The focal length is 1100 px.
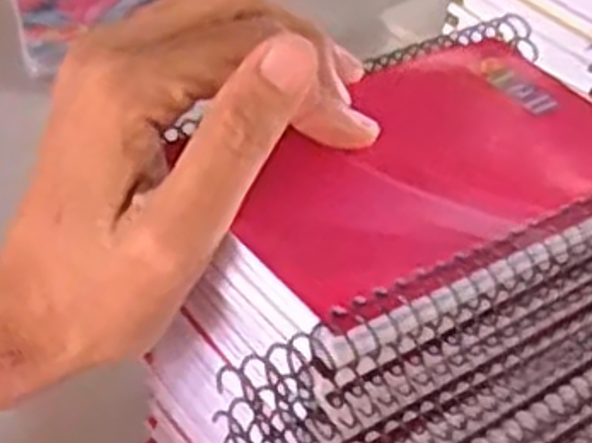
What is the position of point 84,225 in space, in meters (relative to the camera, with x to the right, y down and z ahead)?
(-0.055, 0.001, 0.283)

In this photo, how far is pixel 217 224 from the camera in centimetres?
27.3

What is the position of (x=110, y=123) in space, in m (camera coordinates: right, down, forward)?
(-0.048, -0.025, 0.278)

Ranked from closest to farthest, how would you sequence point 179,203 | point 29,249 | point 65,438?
point 179,203, point 29,249, point 65,438

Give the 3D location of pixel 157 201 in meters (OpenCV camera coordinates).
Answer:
(-0.034, -0.005, 0.272)

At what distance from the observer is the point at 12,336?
295 mm

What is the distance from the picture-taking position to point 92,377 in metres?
0.545

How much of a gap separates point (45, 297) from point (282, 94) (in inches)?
3.31

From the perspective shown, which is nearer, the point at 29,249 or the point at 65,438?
the point at 29,249

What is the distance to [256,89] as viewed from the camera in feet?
0.898

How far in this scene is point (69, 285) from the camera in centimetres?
28.9

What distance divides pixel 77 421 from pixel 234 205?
302mm

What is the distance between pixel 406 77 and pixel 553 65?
0.596 feet

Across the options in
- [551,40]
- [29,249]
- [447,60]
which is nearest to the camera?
[29,249]

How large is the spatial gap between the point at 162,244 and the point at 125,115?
0.035 meters

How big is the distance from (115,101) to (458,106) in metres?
0.108

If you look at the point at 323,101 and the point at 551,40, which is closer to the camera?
the point at 323,101

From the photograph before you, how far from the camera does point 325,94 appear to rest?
11.78 inches

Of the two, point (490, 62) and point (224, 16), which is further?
point (490, 62)

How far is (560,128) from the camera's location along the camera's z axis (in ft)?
1.101

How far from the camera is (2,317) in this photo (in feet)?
0.968

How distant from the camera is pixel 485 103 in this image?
0.334 m

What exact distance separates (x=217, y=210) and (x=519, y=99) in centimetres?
11.4
